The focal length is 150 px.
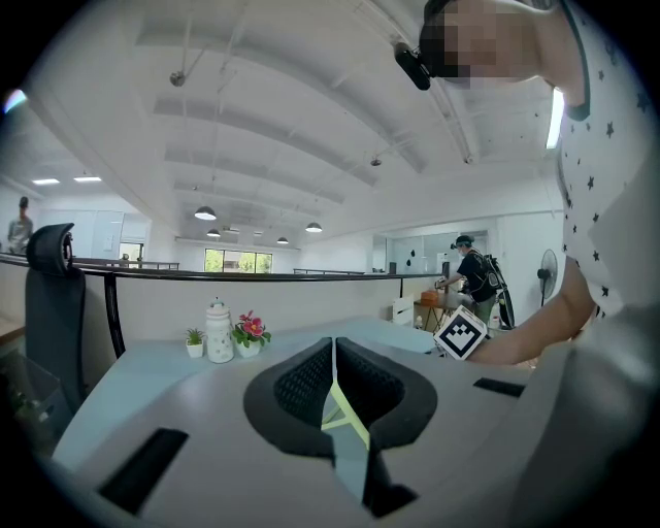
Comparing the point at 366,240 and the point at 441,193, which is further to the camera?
the point at 366,240

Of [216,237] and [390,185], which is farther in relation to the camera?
[216,237]

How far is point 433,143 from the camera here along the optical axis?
2356 millimetres

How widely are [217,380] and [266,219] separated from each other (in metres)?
6.281

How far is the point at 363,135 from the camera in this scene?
2554 millimetres

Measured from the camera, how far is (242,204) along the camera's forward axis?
16.035 ft

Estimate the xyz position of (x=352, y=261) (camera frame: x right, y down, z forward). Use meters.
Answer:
(0.713, 0.003, 5.299)

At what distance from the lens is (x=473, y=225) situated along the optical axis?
3310mm

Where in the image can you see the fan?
(338,406)

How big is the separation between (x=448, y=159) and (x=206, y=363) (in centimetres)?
462.9

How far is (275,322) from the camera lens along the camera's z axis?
0.653 m

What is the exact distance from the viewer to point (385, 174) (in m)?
3.841

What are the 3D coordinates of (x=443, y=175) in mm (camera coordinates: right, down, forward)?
(2690, -2051, 2951)

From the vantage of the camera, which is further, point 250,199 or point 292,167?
point 250,199

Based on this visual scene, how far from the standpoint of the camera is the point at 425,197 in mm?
3375

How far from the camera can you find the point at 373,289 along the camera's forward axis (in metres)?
1.082

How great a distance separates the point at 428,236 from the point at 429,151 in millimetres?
2913

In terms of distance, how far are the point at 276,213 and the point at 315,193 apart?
191.4cm
